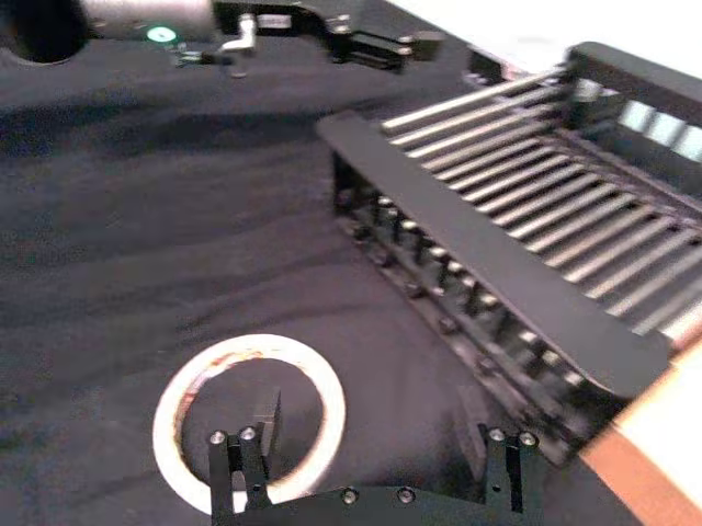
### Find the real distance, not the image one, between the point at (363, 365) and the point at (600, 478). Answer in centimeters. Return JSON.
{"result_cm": 12.7}

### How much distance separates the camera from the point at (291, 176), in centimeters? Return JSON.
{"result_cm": 37.5}

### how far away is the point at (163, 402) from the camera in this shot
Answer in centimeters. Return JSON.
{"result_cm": 22.2}

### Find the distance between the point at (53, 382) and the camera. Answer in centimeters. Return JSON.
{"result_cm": 23.9}

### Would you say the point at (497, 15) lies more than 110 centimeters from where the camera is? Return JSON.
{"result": false}

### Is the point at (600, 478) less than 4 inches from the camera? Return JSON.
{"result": false}

